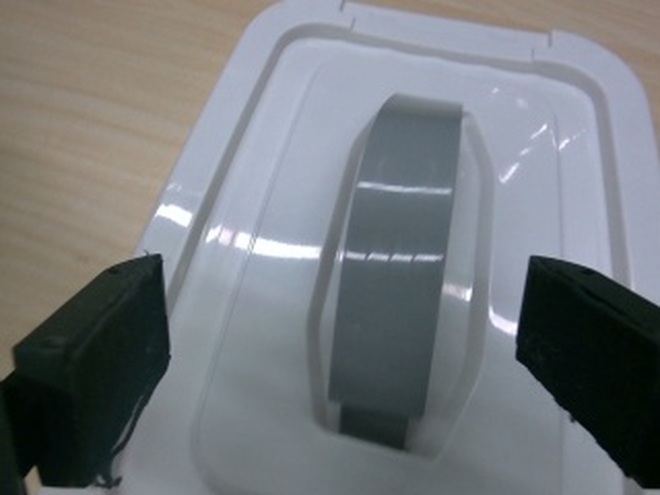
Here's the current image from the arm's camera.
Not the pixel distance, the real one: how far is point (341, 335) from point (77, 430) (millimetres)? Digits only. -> 64
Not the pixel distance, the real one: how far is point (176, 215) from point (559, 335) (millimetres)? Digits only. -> 121
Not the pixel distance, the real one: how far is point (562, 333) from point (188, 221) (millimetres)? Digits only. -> 118
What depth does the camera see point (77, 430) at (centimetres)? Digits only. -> 6.0
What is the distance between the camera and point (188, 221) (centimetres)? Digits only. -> 15.4
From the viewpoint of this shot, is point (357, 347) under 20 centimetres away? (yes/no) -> yes
